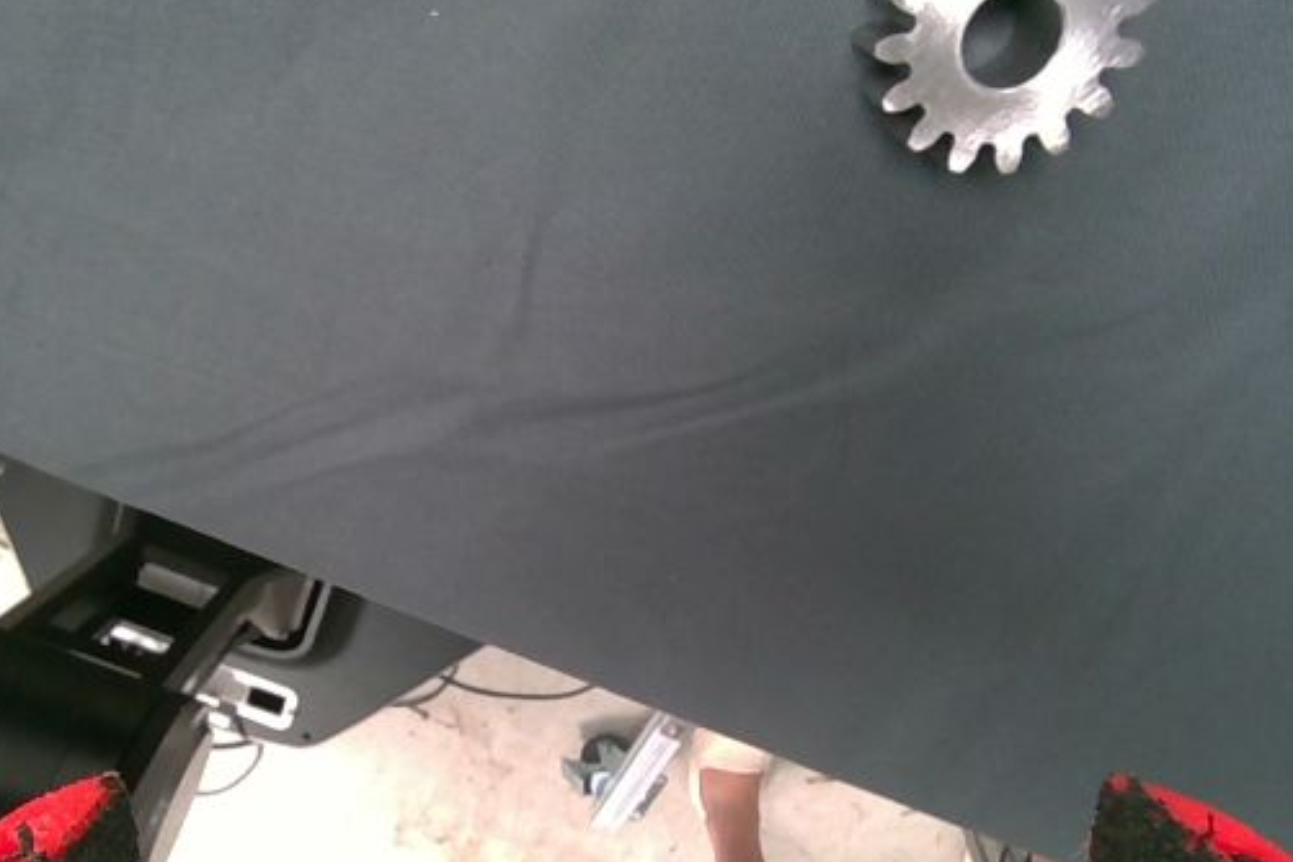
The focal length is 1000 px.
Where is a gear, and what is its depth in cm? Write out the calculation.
Position in the image: (971, 112)
Endpoints: (876, 58), (1139, 58)
Span in the image = 1139 - 876 = 263 px
Real span ≈ 4.2 cm
Distance from the camera = focal length · real span / span in the image = 1000 · 4.2 / 263 = 16.0 cm
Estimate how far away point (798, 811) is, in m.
1.435
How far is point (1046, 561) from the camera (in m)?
0.232
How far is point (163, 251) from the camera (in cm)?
21.2
